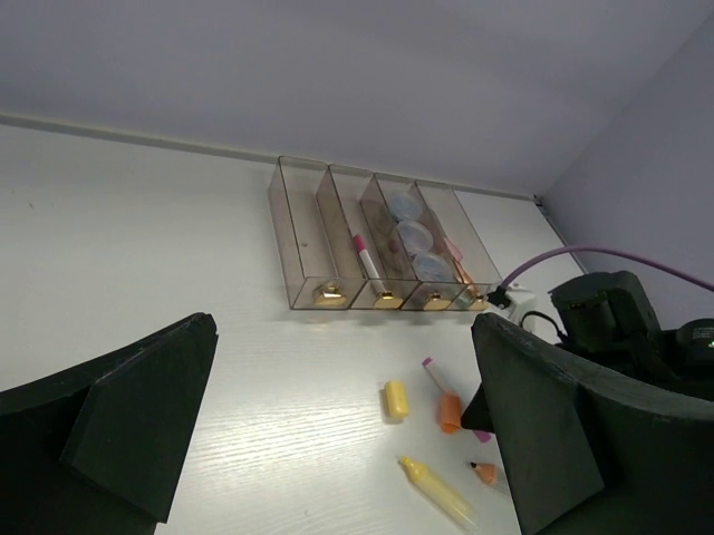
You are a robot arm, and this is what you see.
How far away from the viewer does the surface at x=491, y=429 sit, in meters? No need to be exact. Number only.
=> 0.49
Please compute the straight-line distance between the surface at x=645, y=71 and the surface at x=245, y=400. Answer in meters. No need to be exact. Number only.
=> 0.92
What's the range from the camera to the surface at x=269, y=91, in meters? No need to be exact. Number only.
=> 0.66
Need the closer of the surface at x=453, y=420 and the surface at x=259, y=192 to the camera.
=> surface at x=453, y=420
Estimate the true distance between the surface at x=259, y=192 and the surface at x=453, y=420. Answer in meters. No need to be exact. Number only.
=> 0.41
Let me know the depth of the surface at x=645, y=71. Answer in meters. No need to be exact. Number only.
=> 0.82
Where along the depth axis is the surface at x=258, y=54, counting from the camera, in meters? No need to be exact. Number only.
=> 0.61
Between the surface at x=258, y=54 and the surface at x=491, y=429, how far is it, in meters? No need to be exact. Number only.
=> 0.58
